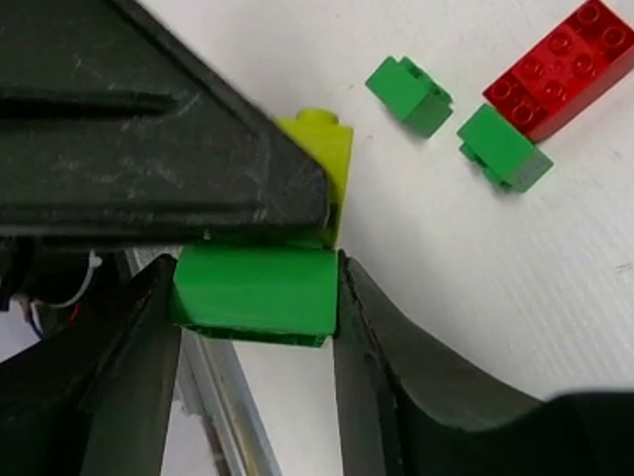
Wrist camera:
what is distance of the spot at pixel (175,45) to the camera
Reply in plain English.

The depth of the spot at pixel (175,45) is 12.3 centimeters.

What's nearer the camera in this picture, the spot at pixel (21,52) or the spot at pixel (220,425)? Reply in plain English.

In the depth comparison of the spot at pixel (21,52) and the spot at pixel (220,425), the closer one is the spot at pixel (21,52).

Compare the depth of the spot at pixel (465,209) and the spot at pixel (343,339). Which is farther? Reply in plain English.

Between the spot at pixel (343,339) and the spot at pixel (465,209), the one that lies farther from the camera is the spot at pixel (465,209).

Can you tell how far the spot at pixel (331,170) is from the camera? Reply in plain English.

The depth of the spot at pixel (331,170) is 13.2 centimeters.

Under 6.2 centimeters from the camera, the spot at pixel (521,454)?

yes

